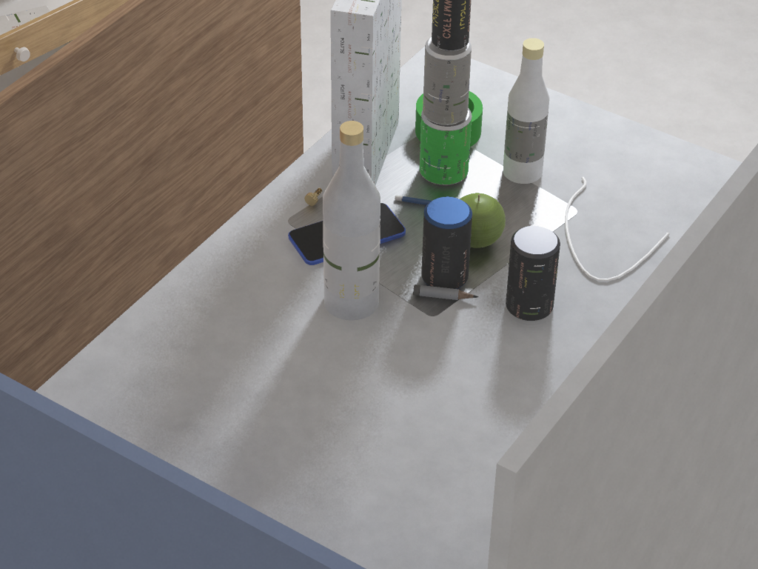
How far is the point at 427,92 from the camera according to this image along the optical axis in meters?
2.486

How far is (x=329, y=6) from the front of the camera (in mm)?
4198

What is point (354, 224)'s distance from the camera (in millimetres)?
2251

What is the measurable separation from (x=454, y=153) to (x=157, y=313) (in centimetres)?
50.4

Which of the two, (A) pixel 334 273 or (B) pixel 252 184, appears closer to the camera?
(A) pixel 334 273

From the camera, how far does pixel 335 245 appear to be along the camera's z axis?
2284mm

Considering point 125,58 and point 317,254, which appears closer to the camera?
point 317,254

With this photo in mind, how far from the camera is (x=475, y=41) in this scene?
4096 millimetres

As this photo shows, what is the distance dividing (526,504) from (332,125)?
3.349 feet

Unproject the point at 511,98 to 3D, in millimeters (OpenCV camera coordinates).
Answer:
(192, -269, 2508)

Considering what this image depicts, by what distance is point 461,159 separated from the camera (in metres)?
2.557

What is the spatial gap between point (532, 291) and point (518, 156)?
0.302m

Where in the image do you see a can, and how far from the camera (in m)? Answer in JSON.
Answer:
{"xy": [446, 84], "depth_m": 2.458}

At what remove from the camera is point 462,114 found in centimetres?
250.6

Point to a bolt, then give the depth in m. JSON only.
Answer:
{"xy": [312, 197], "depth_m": 2.533}

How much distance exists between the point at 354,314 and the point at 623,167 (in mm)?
528

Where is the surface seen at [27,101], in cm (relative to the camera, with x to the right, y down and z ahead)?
(-50.0, -25.9, 245.4)

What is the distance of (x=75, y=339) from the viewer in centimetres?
280.3

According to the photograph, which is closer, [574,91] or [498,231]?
[498,231]
